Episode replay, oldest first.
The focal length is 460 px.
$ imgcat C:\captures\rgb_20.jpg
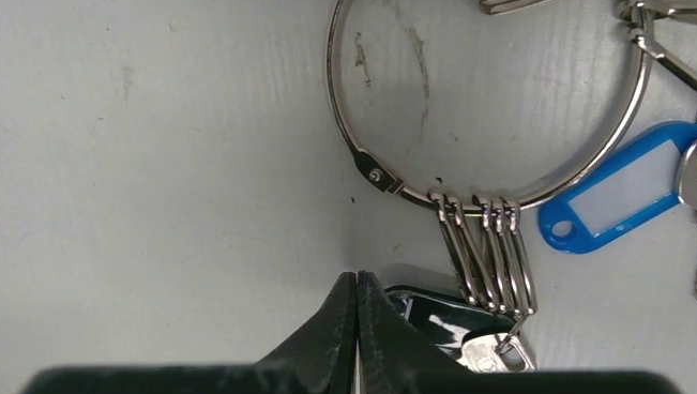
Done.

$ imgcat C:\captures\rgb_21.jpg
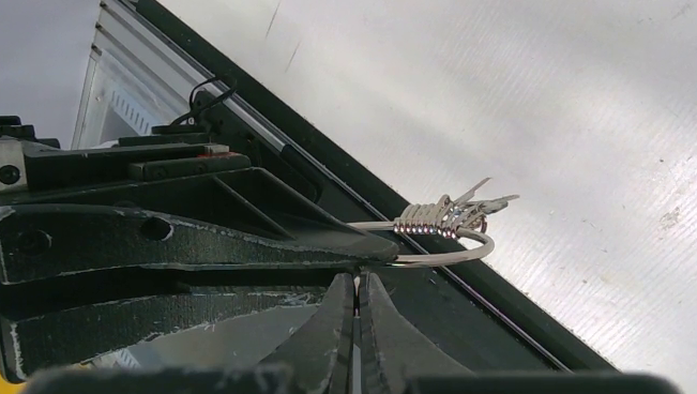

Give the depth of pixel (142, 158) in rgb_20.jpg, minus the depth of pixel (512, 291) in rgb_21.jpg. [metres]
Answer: -0.225
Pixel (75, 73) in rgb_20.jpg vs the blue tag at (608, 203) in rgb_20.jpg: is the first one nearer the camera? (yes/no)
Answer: No
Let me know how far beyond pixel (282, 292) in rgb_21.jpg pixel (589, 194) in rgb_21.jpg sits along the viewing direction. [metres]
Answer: 0.183
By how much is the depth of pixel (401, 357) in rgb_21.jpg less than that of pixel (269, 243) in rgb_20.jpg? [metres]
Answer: 0.083
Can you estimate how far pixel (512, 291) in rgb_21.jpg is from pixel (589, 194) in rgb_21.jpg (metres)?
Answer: 0.103
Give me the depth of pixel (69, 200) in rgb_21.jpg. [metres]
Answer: 0.145
